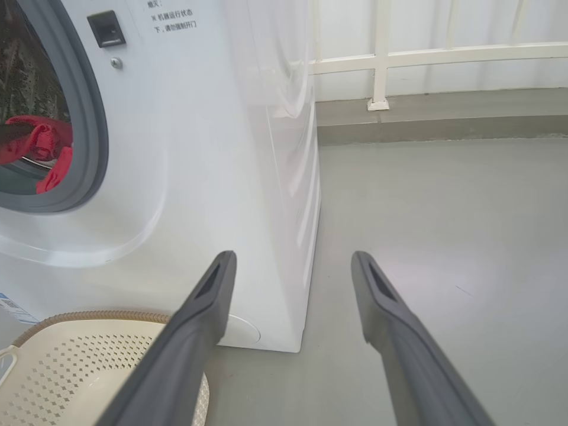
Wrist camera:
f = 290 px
Which one is farther, camera-wise: the white railing at pixel column 438, row 56 or the washing machine at pixel column 202, row 148?
I'd go with the white railing.

Depth reading at point column 157, row 73 (centimetres)?
21.5 cm.

Roughly how far is the white railing at pixel column 438, row 56 from the washing machine at pixel column 202, row 148 in the actual scene (centimetres)?
That's roughly 110.3 cm.

How far does the camera sit from point column 458, row 218 (centimetres)?
Approximately 71.3 cm.

Depth of point column 307, row 96 from the viewer (centimetres)?
Looks like 52.6 cm.

